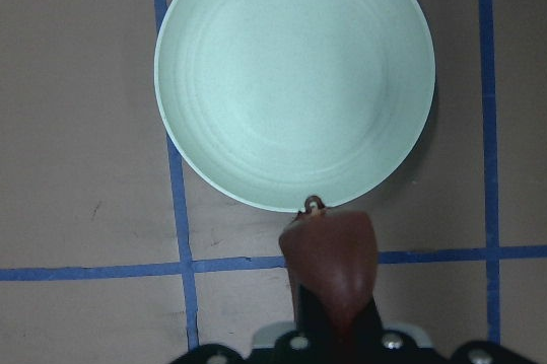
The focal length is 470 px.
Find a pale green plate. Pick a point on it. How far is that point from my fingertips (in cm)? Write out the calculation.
Where the fingertips would meet: pixel (331, 303), depth ≈ 16.0 cm
Pale green plate: pixel (295, 55), depth ≈ 35.1 cm
Forward = object depth − fingertip depth = 35.1 − 16.0 = 19.1 cm
Right of the fingertips ≈ -1.2 cm
Down from the fingertips ≈ -11.7 cm
Total distance = √(forward² + right² + down²) = √(19.1² + (-1.2)² + (-11.7)²) = 22.4 cm
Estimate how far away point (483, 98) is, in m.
0.349
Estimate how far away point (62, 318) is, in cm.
39.1
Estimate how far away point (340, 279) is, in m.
0.131
